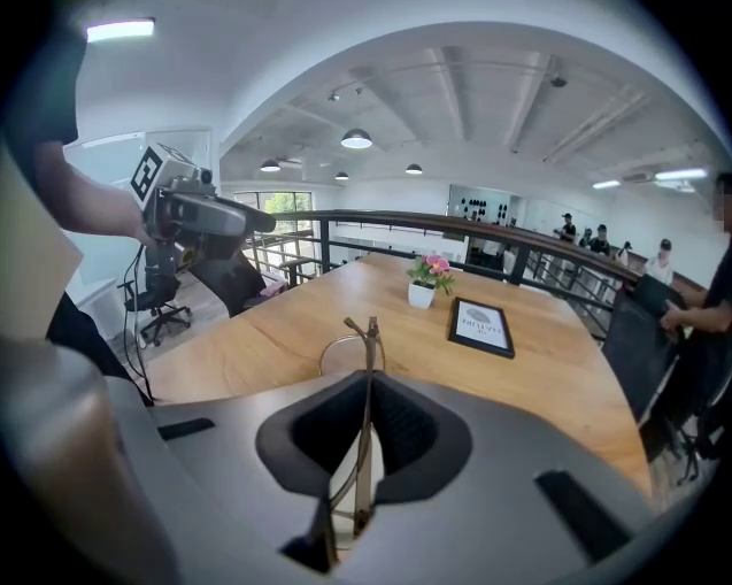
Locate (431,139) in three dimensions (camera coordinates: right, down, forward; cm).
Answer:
(195.7, -460.5, 403.1)

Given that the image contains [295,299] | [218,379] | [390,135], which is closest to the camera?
[218,379]

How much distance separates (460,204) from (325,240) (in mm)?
6010

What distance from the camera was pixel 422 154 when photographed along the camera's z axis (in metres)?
4.604

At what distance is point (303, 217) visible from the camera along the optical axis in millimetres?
1304

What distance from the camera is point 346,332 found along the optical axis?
1.240 ft

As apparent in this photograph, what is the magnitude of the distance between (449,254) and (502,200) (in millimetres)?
2869

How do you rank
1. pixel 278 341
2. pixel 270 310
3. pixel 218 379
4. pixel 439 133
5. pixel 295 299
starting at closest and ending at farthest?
pixel 218 379 < pixel 278 341 < pixel 270 310 < pixel 295 299 < pixel 439 133

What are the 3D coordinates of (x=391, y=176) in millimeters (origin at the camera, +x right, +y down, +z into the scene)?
(887, -4126, 5471)

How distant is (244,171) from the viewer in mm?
3948

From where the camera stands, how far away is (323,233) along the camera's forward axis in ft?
4.185

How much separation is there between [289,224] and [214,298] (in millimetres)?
4092

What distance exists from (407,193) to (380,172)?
4.064 ft

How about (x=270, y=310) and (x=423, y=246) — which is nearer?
(x=270, y=310)

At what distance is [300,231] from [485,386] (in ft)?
20.596

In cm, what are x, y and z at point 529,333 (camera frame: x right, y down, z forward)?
(43.7, 11.3, 35.8)

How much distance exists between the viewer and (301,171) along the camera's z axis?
4923 millimetres

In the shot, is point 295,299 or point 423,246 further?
point 423,246

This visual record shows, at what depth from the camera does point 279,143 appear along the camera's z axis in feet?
12.980

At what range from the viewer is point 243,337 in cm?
34.0

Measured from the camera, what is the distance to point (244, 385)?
0.239 metres

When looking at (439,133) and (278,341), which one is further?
(439,133)

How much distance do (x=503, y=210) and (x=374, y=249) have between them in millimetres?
6500
